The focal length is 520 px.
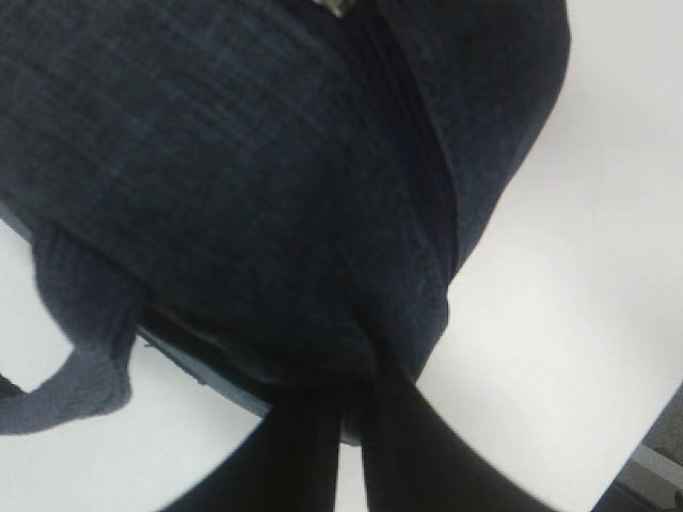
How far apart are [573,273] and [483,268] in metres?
0.04

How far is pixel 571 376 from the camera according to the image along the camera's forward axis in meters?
0.25

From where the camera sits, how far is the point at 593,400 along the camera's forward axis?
243 mm

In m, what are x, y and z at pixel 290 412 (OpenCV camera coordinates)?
(-0.009, 0.028, 0.086)

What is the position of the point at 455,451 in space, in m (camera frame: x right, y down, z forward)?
(0.016, 0.030, 0.076)

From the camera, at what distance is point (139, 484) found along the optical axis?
0.22 metres

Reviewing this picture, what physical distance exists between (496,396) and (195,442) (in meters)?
0.14

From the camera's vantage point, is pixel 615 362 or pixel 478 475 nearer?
pixel 478 475

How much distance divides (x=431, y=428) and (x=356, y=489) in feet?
0.52

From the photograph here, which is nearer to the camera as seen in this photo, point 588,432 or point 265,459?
point 265,459

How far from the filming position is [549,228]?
258mm

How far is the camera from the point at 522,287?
10.07 inches

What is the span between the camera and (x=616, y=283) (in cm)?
25.5

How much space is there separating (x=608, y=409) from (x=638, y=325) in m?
0.04

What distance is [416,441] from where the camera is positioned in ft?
0.26

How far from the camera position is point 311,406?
8.8cm

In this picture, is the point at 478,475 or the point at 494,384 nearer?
the point at 478,475
